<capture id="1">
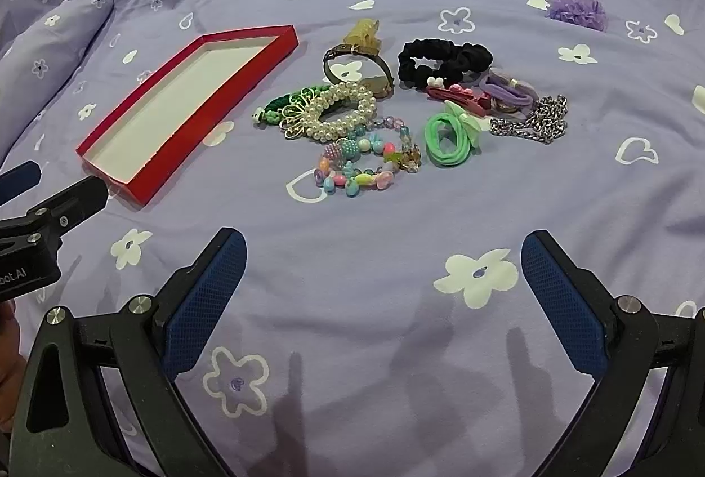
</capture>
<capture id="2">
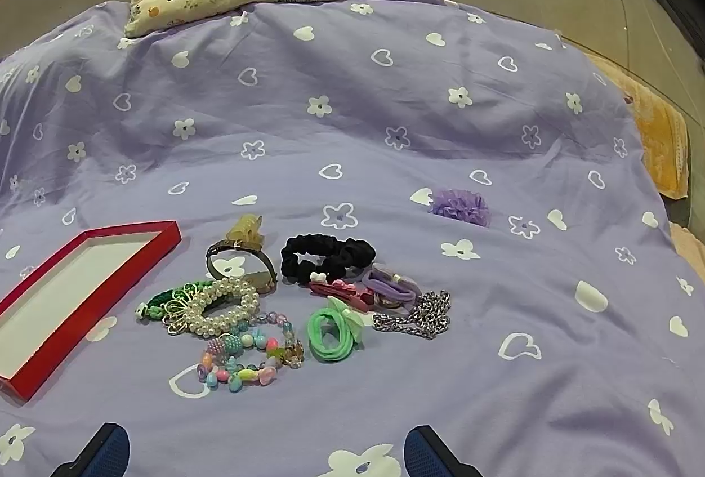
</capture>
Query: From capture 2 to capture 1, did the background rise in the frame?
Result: yes
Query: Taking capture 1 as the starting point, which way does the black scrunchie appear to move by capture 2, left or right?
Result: left
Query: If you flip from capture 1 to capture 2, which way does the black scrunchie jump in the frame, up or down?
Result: down
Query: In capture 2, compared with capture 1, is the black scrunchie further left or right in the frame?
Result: left
